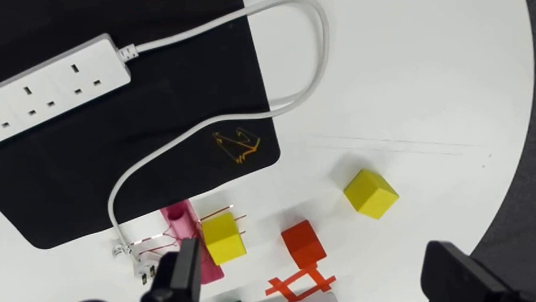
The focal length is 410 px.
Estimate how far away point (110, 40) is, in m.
0.409
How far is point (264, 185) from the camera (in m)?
0.598
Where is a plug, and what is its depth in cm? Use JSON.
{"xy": [144, 267], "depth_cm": 64.5}
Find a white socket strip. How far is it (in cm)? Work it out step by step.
Location: (28, 96)
Opposite edges: (8, 83), (29, 128)
Size in pixels = √((29 - 8)² + (128 - 83)²) = 50 px
True size ≈ 4.9 cm
Distance from the camera = focal length · true size / size in pixels = 410 · 4.9 / 50 = 40.2 cm
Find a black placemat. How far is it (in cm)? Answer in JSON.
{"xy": [64, 191], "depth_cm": 52.8}
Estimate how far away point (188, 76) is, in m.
0.469
